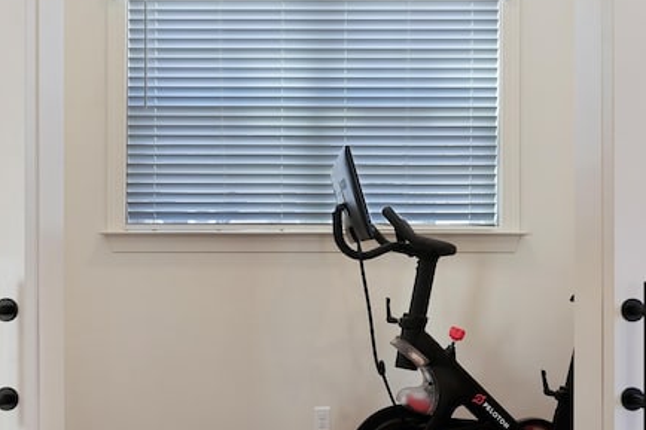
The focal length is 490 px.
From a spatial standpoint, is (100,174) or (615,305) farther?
(100,174)

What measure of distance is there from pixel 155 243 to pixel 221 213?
33 cm

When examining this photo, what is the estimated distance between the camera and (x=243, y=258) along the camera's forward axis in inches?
89.9

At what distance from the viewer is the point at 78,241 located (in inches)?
89.5

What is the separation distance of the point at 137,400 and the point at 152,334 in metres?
0.32

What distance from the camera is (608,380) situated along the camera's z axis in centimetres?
100

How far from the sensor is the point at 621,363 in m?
0.99

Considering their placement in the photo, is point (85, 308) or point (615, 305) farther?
point (85, 308)

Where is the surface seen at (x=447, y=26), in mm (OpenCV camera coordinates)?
(575, -872, 2348)

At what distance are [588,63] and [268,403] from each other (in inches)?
73.3

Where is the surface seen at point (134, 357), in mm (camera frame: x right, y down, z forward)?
(-881, 669, 2240)

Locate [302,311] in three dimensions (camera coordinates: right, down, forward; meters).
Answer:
(-0.10, 0.46, 2.27)

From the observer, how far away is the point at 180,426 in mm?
2215

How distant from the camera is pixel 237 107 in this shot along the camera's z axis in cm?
233

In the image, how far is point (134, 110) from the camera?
91.7 inches

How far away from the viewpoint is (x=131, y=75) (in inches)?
91.8

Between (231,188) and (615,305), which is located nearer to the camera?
(615,305)

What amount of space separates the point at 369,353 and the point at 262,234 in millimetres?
745

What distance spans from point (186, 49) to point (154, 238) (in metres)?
0.90

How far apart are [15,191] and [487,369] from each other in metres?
2.04

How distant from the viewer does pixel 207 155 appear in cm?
233
